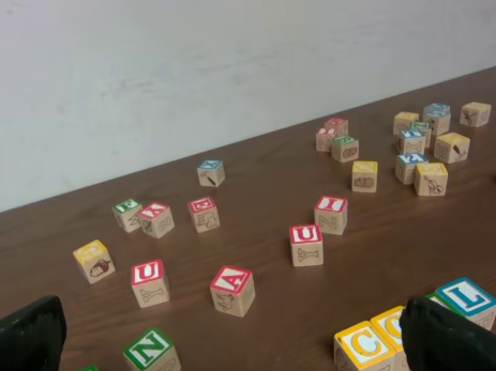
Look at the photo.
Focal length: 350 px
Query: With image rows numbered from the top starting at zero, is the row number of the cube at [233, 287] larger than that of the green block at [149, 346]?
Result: no
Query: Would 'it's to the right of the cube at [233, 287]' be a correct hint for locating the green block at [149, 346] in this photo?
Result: no
